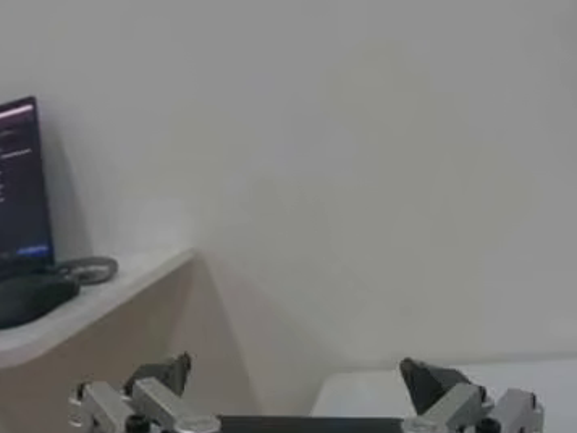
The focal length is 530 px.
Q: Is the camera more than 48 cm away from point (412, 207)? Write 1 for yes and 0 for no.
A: 1
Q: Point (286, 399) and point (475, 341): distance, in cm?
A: Approx. 28.3 cm.
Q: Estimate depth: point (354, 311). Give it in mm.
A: Approx. 719 mm.
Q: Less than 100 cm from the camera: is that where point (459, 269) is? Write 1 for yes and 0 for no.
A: 1
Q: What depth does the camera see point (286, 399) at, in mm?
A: Approx. 774 mm.
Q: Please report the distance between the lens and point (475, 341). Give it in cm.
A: Approx. 67.8 cm.
